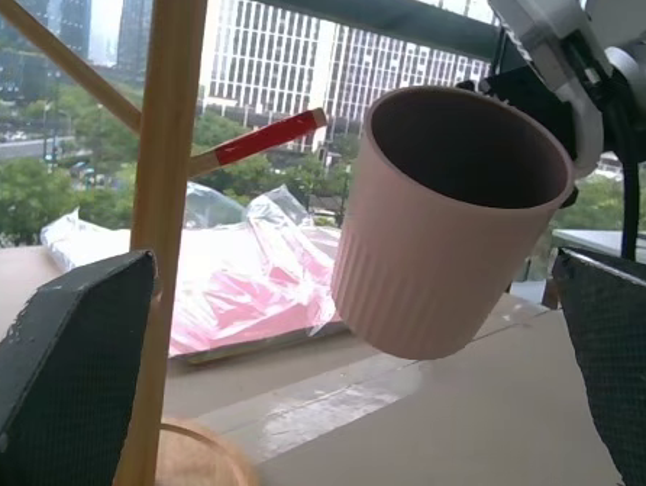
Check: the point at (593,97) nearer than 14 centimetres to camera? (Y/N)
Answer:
N
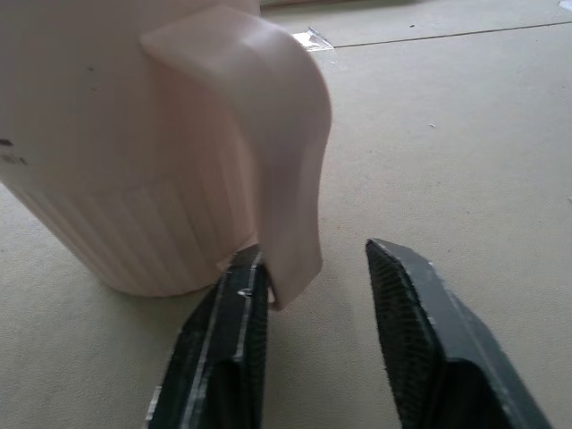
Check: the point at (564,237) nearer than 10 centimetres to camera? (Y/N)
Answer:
N
